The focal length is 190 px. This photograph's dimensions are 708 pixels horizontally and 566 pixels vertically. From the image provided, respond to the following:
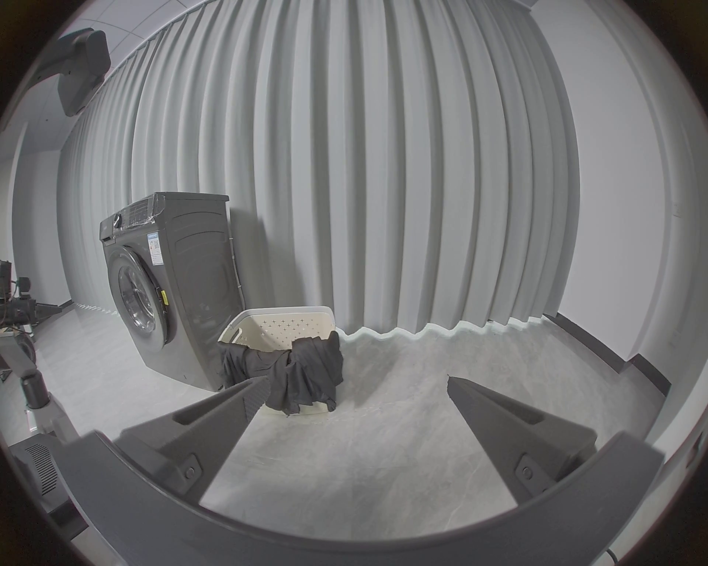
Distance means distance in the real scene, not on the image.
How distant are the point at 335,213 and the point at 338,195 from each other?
0.296 feet

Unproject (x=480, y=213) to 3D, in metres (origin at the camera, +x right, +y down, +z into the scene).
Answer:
(0.710, -0.394, 0.928)

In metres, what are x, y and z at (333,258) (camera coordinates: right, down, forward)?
(-0.117, -0.132, 1.043)

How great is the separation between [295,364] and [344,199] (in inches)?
29.42

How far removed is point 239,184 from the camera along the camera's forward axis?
33.94 inches

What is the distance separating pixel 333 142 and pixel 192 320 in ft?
3.326

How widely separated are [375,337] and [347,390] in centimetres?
42.8

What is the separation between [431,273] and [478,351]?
52.5 centimetres

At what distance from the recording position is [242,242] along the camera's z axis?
3.128 feet

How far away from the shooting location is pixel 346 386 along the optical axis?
2.550ft

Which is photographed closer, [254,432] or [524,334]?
[254,432]

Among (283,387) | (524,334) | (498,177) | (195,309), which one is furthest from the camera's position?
(524,334)

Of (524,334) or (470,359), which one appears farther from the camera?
(524,334)

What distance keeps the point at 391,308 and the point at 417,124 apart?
39.18 inches

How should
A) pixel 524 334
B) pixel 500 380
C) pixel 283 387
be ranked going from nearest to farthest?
pixel 283 387 → pixel 500 380 → pixel 524 334

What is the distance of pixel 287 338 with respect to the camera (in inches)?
30.48

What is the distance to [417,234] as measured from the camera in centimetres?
94.9

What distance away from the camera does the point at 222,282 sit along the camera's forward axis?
30.65 inches

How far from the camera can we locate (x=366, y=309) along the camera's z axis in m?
1.138

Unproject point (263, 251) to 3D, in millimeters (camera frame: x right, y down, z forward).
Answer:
(-511, -174, 1010)

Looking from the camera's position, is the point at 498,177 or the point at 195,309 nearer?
the point at 195,309

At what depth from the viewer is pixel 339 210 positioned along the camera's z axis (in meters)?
0.925

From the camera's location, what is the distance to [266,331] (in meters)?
0.752
